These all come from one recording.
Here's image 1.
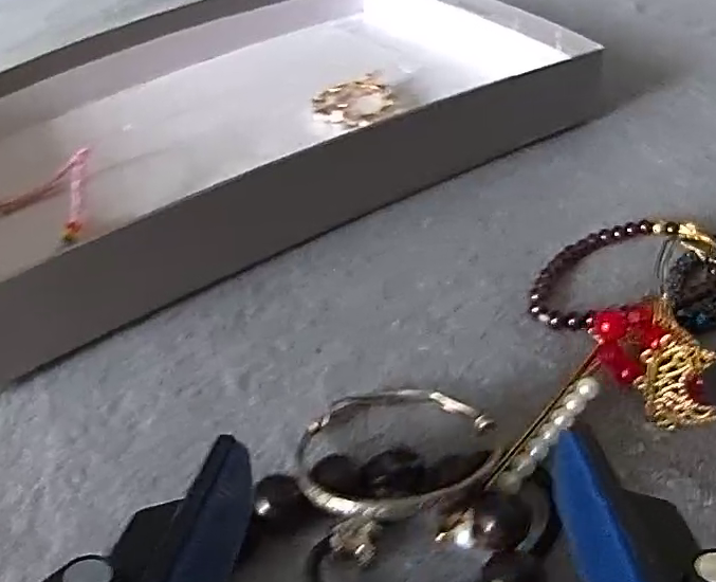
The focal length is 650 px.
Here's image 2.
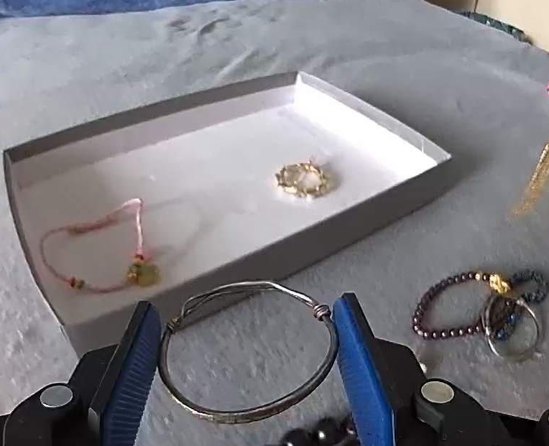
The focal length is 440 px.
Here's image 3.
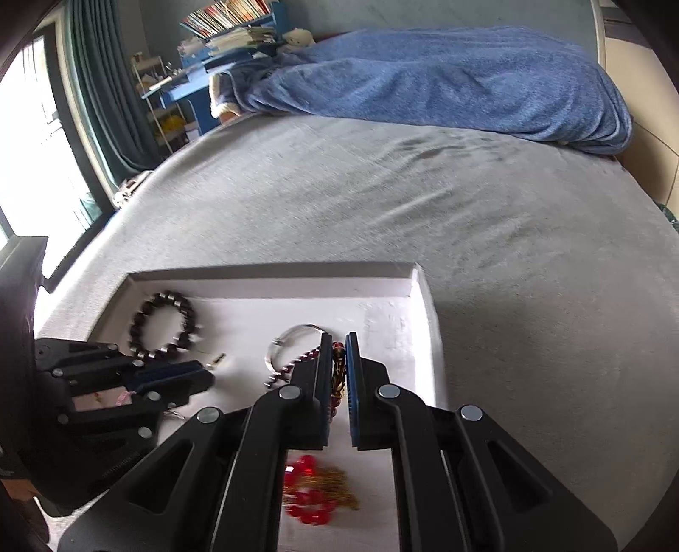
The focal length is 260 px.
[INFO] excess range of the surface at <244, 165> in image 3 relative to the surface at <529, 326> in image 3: 29.7cm.
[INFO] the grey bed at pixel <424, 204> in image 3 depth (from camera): 28.2cm.
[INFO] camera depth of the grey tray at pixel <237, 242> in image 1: 20.6cm.
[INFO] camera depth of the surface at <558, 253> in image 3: 20.2cm.
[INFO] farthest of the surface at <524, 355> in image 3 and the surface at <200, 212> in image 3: The surface at <200, 212> in image 3.
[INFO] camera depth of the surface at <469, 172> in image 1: 25.7cm.
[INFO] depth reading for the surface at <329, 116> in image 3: 66.5cm.
